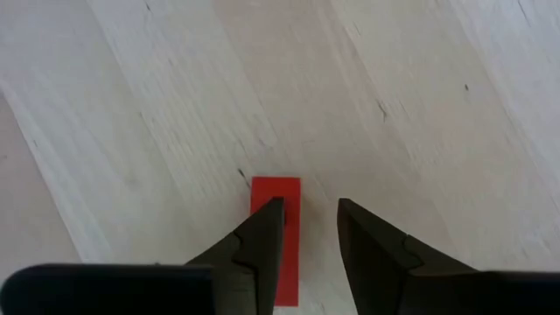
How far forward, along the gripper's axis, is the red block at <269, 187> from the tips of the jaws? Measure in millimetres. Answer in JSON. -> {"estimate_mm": 6}
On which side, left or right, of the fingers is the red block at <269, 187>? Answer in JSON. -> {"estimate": "left"}
